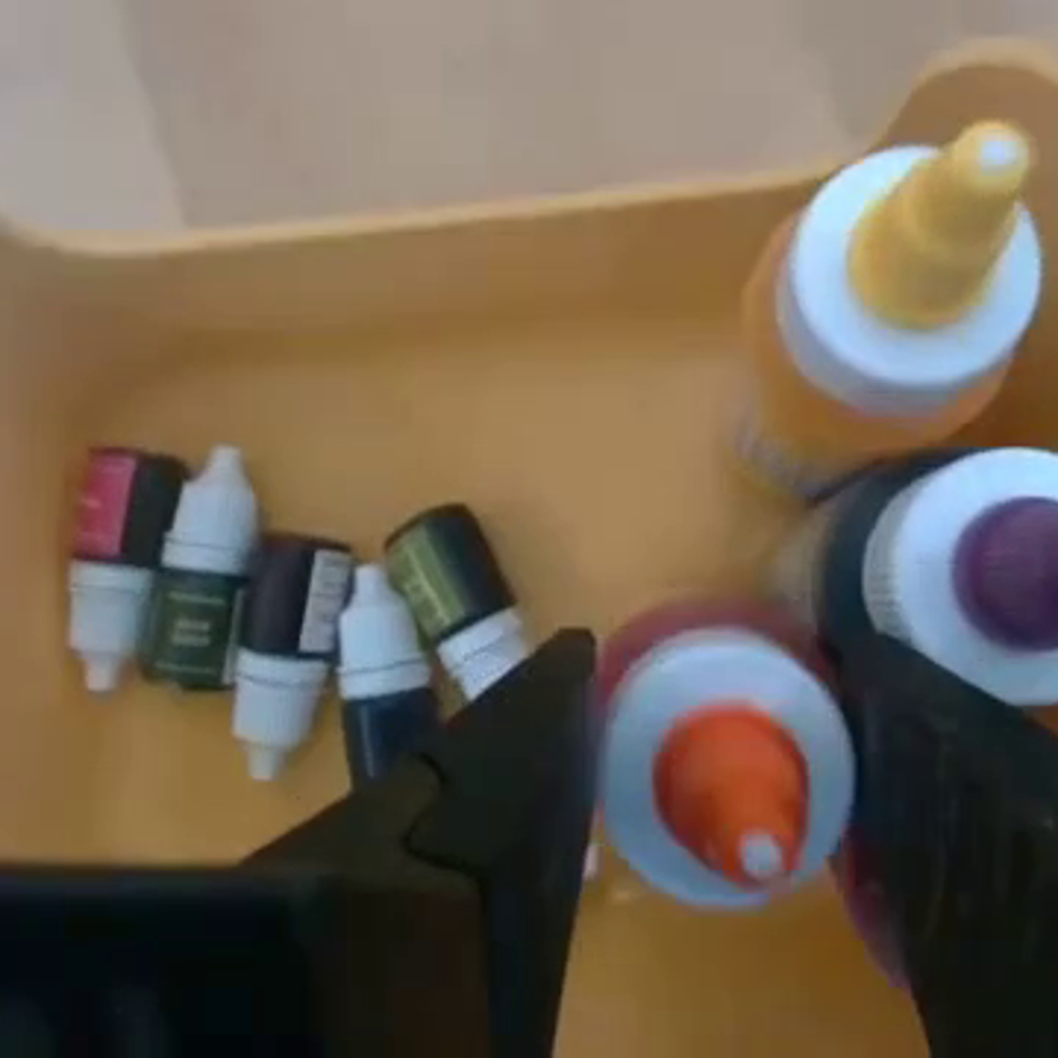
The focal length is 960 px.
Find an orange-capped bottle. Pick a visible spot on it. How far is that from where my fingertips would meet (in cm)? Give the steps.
Where the fingertips would meet: at (719, 692), depth ≈ 10.9 cm
Orange-capped bottle: at (712, 771), depth ≈ 8.2 cm
Forward = object depth - fingertip depth = 8.2 - 10.9 = -2.7 cm
Right of the fingertips ≈ -0.3 cm
Down from the fingertips ≈ 0.2 cm
Distance = sqrt(forward^2 + right^2 + down^2) = sqrt((-2.7)^2 + (-0.3)^2 + 0.2^2) = 2.7 cm
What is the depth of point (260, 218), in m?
0.200
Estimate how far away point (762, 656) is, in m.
0.089
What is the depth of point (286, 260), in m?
0.156
